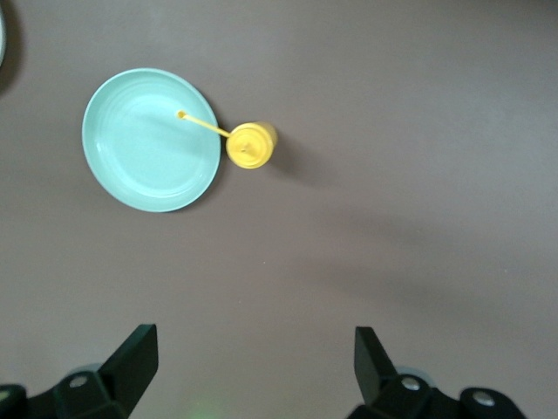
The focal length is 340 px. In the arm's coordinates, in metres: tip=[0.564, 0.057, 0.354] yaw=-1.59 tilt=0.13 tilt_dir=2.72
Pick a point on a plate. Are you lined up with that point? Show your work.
Plate: pixel (153, 159)
Spot straight below the gripper: (283, 195)
Gap right in the picture ≈ -0.190 m
Gap up in the picture ≈ 0.056 m
Picture right, in the arm's axes = (cos(yaw), sin(yaw)) = (cos(-1.59), sin(-1.59)) = (-0.019, -1.000)
Picture up, in the arm's axes = (-sin(yaw), cos(yaw)) = (1.000, -0.019)
Move = gap right × picture right + gap up × picture up = -0.190 × (-0.019, -1.000) + 0.056 × (1.000, -0.019) = (0.060, 0.189) m
Goal = tip + move = (0.564, 0.057) + (0.060, 0.189) = (0.624, 0.246) m
Length of the move = √(0.060² + 0.189²) = 0.198 m
Lined up (within 0.02 m)? 0.198 ≥ 0.02, so no
